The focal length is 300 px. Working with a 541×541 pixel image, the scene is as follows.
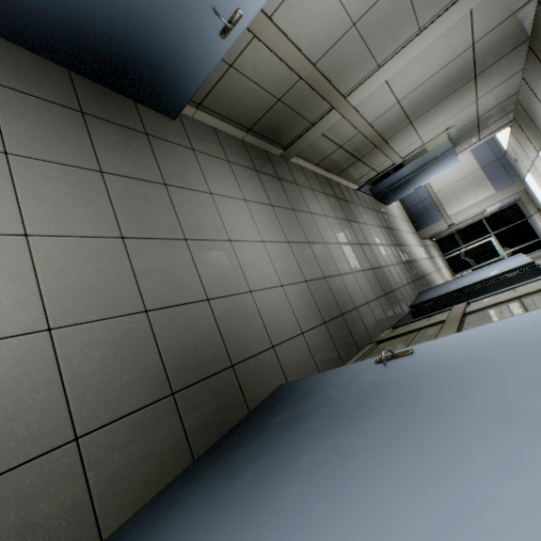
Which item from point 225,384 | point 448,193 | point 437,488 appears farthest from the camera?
point 448,193

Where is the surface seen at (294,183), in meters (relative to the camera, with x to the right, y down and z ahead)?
(0.35, -1.28, 4.49)

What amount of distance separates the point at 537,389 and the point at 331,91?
370 centimetres

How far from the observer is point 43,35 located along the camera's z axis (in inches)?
74.2

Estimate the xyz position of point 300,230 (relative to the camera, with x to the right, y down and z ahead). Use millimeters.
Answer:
(383, -523, 3919)

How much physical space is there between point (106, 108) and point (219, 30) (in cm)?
103

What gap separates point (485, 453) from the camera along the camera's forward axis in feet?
2.41

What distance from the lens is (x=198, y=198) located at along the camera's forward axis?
103 inches

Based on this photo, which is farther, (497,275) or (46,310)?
(497,275)

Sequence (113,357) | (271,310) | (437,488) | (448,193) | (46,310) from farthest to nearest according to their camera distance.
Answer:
1. (448,193)
2. (271,310)
3. (113,357)
4. (46,310)
5. (437,488)

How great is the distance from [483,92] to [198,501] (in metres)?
6.97

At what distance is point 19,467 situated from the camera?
111 cm

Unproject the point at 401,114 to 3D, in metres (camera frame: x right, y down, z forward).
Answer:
(2.08, -2.49, 4.88)

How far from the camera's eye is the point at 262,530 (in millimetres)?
820

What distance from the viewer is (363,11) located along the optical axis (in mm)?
2855

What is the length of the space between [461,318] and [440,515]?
9.12 ft

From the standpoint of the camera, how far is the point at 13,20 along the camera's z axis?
1.77 m

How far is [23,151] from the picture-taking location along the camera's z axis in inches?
64.8

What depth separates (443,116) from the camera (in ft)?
18.2

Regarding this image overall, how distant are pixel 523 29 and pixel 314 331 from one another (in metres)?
4.92

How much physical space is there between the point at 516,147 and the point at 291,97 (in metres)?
7.82

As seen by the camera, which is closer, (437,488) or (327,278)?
(437,488)

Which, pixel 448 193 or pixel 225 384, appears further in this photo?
pixel 448 193
